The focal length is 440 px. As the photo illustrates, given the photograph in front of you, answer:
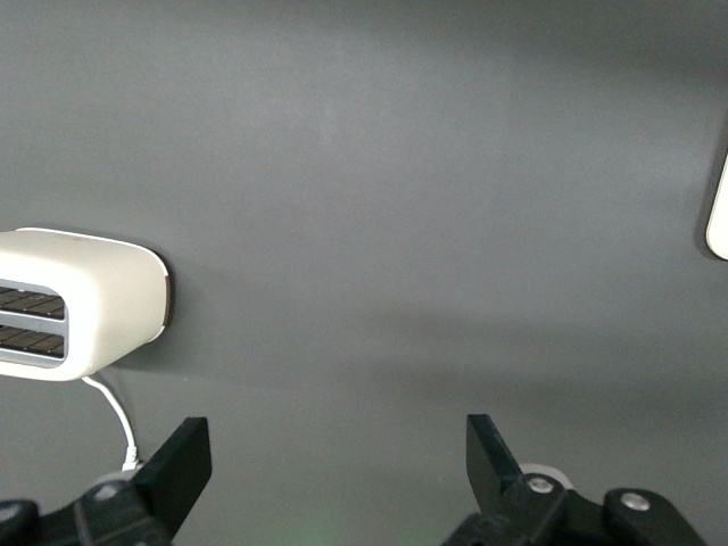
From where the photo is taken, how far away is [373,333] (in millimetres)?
591

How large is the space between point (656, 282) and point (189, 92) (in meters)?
0.634

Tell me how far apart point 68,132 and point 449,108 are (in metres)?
0.486

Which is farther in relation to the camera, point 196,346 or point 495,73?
point 196,346

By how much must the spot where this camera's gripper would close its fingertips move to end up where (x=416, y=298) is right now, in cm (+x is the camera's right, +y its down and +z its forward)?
(7.5, -3.5, 41.3)

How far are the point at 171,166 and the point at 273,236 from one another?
0.518 feet

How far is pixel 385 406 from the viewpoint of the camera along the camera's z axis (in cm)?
61.0

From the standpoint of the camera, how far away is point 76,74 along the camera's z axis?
0.548 metres

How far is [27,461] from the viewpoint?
66.3cm

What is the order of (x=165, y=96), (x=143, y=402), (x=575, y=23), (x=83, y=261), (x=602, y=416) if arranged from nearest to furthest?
(x=83, y=261)
(x=575, y=23)
(x=165, y=96)
(x=602, y=416)
(x=143, y=402)

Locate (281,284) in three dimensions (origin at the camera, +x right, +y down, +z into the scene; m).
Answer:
(-0.114, 0.009, 0.586)

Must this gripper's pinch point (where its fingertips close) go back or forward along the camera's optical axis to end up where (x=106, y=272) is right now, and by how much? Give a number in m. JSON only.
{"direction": "forward", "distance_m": 0.308}

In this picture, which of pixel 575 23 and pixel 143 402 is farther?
pixel 143 402

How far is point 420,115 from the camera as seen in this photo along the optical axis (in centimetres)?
53.3

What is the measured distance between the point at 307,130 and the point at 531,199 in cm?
29.0

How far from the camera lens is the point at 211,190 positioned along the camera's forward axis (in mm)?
567

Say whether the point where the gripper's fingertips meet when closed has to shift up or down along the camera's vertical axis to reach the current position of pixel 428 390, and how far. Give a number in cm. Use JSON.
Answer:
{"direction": "down", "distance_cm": 9.2}

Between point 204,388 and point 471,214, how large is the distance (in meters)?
0.437

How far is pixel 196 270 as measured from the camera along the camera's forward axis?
1.932 feet

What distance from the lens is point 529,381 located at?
1.936 ft

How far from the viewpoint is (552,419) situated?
1.964 ft

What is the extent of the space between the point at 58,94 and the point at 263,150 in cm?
27.1

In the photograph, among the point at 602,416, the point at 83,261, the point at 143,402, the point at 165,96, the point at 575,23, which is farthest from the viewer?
the point at 143,402

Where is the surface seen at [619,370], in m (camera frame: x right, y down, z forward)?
(0.334, 0.122, 0.580)

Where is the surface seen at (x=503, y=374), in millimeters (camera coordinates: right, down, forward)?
(182, 130, 591)

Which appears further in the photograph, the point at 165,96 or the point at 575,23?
the point at 165,96

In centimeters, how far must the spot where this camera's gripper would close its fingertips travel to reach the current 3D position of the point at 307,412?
47.8
